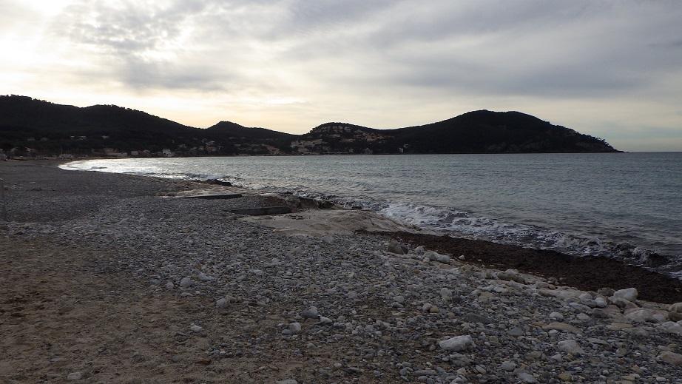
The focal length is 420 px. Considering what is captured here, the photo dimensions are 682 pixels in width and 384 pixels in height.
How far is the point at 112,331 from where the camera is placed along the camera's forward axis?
536 centimetres

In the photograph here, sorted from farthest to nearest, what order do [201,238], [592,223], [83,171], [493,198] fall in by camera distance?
[83,171] → [493,198] → [592,223] → [201,238]

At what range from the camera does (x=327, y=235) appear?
12984 millimetres

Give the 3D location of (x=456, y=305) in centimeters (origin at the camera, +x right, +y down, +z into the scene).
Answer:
(185, 182, 665)

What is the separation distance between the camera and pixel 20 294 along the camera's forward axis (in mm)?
6590

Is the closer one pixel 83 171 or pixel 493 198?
pixel 493 198

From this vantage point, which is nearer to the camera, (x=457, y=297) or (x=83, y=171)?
(x=457, y=297)

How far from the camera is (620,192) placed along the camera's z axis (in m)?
35.7

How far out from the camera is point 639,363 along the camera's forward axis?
4891 millimetres

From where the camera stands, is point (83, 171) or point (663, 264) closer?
point (663, 264)

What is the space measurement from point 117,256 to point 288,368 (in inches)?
253

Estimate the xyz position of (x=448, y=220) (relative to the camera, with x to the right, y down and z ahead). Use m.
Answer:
(5.39, 1.41, 20.84)

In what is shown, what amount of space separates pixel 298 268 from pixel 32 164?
254 feet

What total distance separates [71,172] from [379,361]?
5274 centimetres

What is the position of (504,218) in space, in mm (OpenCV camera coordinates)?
(8371, 1361, 21266)

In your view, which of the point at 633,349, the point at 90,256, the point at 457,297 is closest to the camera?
the point at 633,349

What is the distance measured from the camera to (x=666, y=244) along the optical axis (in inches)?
599

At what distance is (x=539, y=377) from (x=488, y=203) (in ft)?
81.5

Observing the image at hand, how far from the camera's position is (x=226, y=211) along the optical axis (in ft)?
58.6

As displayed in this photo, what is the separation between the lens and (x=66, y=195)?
73.4 ft

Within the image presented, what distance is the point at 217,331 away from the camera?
213 inches

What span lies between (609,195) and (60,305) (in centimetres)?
3690

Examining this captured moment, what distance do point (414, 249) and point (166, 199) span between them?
1533 cm
